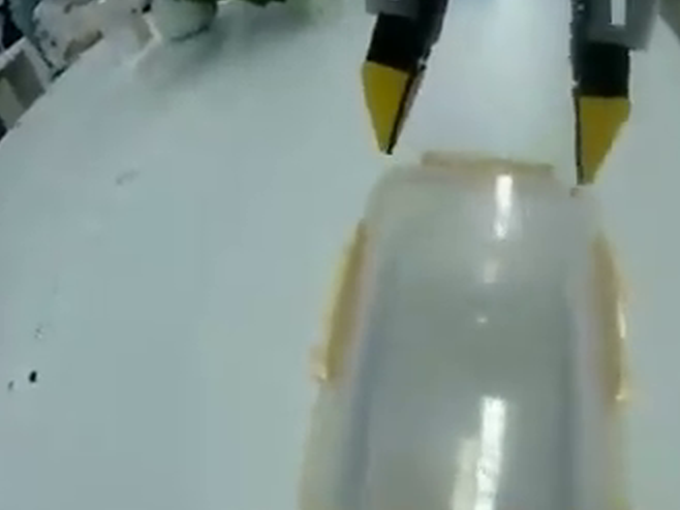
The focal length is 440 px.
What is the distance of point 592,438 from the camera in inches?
6.87

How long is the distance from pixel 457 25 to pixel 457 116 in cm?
21.1

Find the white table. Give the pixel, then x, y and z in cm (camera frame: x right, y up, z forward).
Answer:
[98,405], at (-17.1, -9.0, 25.4)

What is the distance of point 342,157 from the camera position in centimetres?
33.9

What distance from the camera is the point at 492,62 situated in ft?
1.318

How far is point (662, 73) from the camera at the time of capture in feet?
1.206

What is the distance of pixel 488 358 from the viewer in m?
0.215

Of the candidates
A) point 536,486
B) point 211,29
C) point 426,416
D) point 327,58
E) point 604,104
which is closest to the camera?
point 604,104

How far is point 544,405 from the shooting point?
0.192 meters

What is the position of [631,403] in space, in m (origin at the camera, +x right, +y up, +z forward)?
(0.147, -0.075, 0.179)

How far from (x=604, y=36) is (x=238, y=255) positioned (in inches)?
9.84

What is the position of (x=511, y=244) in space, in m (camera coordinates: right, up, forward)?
(0.105, 0.008, 0.257)

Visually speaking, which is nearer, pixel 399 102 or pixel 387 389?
pixel 399 102

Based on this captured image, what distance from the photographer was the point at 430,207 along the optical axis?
289mm

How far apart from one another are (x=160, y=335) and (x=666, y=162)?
402mm

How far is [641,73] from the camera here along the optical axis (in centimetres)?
36.8

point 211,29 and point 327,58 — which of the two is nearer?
point 327,58

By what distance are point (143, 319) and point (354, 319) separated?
0.155m
